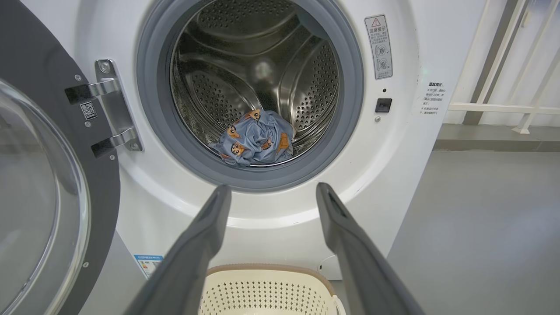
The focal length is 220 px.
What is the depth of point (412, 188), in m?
0.375
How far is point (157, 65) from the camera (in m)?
0.287
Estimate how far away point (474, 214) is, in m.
0.726
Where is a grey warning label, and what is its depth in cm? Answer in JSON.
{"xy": [379, 46], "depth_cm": 28.0}
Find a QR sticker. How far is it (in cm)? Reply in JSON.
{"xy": [89, 110], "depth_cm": 25.6}
